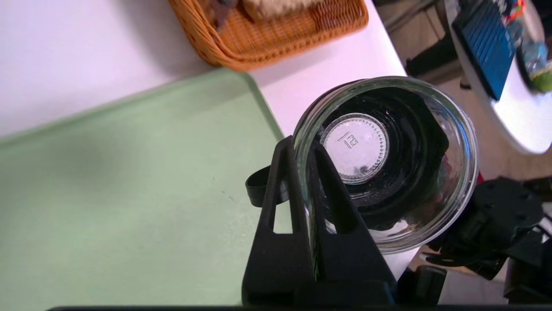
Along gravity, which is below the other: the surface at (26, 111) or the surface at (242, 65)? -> The surface at (26, 111)
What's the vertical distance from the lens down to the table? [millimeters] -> 324 millimeters
